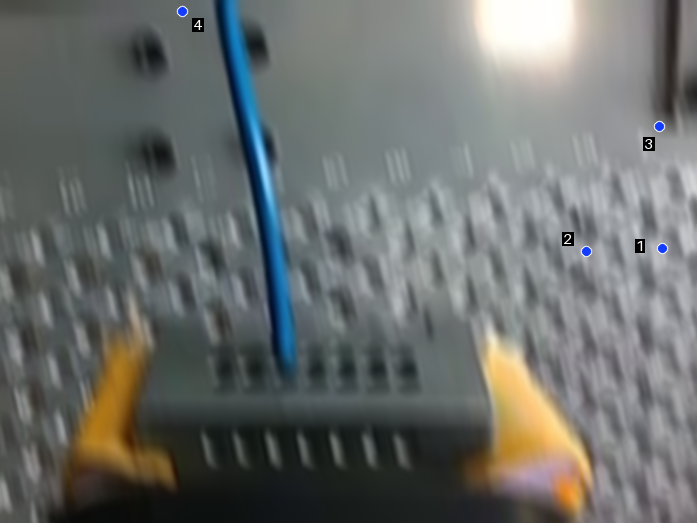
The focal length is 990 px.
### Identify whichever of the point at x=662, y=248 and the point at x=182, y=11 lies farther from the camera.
The point at x=662, y=248.

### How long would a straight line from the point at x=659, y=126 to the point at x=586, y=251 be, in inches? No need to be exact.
About 2 inches.

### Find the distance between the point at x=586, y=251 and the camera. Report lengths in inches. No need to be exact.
About 13 inches.

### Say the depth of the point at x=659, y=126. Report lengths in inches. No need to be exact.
About 13 inches.

